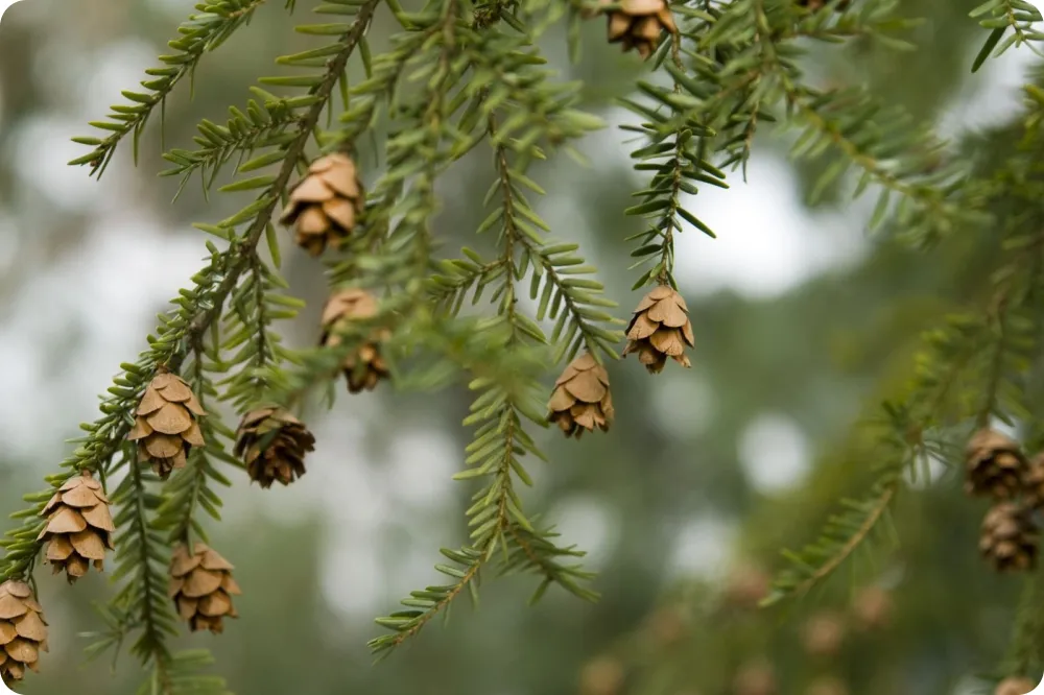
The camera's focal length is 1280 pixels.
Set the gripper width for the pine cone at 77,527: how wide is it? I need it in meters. Around 0.013 m, I'd say.
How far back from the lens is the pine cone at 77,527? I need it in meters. Close to 0.225 m.
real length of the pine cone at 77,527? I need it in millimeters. around 20 mm
